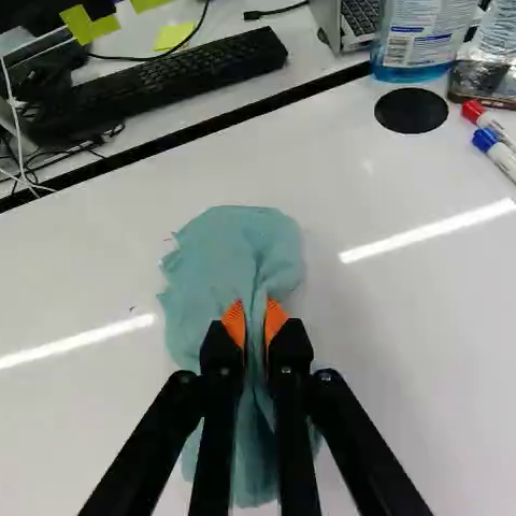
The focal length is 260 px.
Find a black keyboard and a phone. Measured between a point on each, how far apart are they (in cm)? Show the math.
Black keyboard: at (90, 108), depth: about 41.8 cm
Phone: at (506, 86), depth: about 31.6 cm
Difference across the image: about 59.5 cm
Depth difference = 41.8 - 31.6 = 10.2 cm
Distance = sqrt(difference across the image^2 + depth difference^2) = sqrt(59.5^2 + 10.2^2) = 60.4 cm
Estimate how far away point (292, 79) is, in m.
0.408
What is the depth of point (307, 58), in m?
0.421
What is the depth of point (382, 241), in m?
0.275
